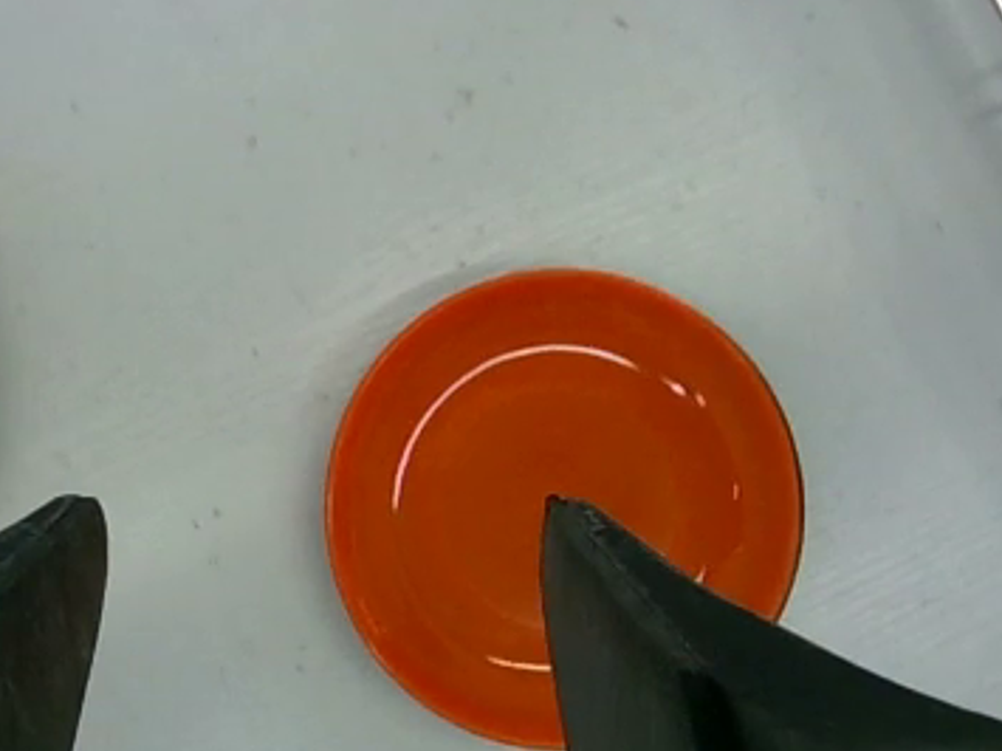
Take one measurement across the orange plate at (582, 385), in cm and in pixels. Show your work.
Real size ≈ 14.9 cm
Edge pixels: (351, 612), (757, 372)
Size in the image = √((757 - 351)² + (612 - 372)²) = 472 px
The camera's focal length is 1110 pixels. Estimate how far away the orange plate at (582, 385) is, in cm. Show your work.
Depth = focal length × real size / size in the image = 1110 × 14.9 / 472 = 35.0 cm
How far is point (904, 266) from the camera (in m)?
0.372
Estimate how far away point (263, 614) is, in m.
0.364
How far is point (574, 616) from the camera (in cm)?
12.9
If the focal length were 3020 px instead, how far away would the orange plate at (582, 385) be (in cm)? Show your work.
Depth = focal length × real size / size in the image = 3020 × 14.9 / 472 = 95.3 cm
